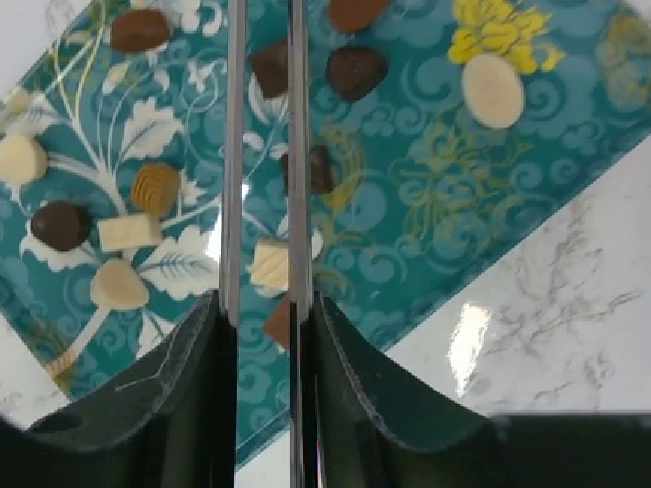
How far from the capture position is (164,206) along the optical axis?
0.330 meters

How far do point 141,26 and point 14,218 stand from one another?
0.151m

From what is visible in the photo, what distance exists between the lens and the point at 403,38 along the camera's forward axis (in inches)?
12.65

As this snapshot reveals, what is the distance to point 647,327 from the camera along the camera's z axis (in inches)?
12.66

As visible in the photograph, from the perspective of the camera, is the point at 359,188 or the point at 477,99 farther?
the point at 359,188

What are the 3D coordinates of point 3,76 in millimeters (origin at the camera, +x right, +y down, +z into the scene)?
(-210, -109, 359)

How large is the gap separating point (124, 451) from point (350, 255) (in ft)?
0.944

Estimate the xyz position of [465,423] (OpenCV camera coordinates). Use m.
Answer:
(0.017, 0.022, 0.074)

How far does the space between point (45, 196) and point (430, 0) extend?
0.259 m

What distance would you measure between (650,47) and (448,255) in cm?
14.3

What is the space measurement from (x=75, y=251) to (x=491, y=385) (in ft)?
0.855

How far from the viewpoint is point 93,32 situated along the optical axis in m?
0.344

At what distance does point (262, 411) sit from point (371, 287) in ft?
0.325

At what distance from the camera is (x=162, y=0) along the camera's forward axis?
1.108ft

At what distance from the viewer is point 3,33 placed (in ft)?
1.170

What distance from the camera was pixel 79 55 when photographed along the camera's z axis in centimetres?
34.7

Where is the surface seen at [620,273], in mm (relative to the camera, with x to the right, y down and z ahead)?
(154, 15, 321)

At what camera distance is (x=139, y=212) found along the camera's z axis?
1.102 feet

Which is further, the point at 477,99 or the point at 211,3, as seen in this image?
the point at 211,3

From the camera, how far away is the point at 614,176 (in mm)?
318

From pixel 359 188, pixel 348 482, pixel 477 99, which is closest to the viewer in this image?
pixel 348 482

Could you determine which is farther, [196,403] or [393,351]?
[393,351]

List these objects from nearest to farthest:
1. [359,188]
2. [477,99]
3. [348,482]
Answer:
1. [348,482]
2. [477,99]
3. [359,188]
